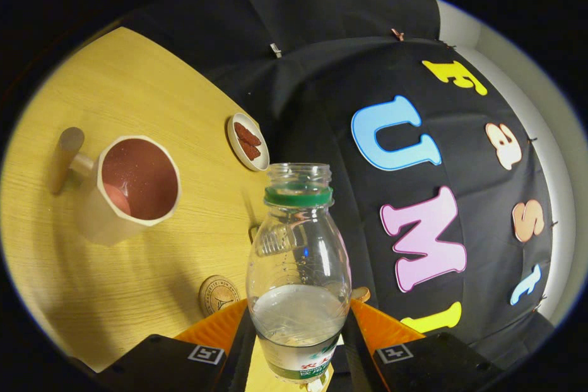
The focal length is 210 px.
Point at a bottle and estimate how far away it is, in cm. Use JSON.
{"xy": [298, 276], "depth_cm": 9.4}
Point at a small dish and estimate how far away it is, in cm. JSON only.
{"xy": [248, 141], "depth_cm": 59.0}
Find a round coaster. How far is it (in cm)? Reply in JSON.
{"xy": [218, 294], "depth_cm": 28.9}
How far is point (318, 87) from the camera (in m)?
0.706
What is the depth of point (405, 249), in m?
0.608
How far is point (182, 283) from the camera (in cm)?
24.4
